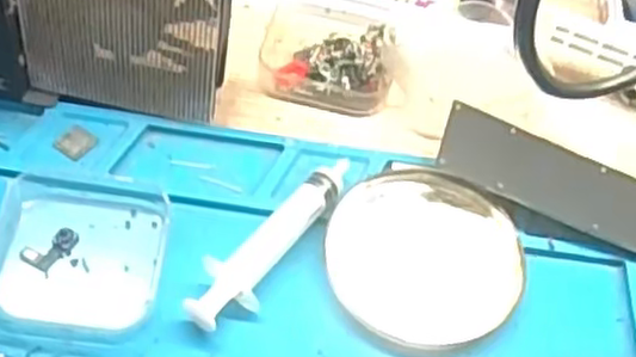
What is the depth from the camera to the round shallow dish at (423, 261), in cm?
31.2
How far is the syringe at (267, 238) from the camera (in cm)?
31.0
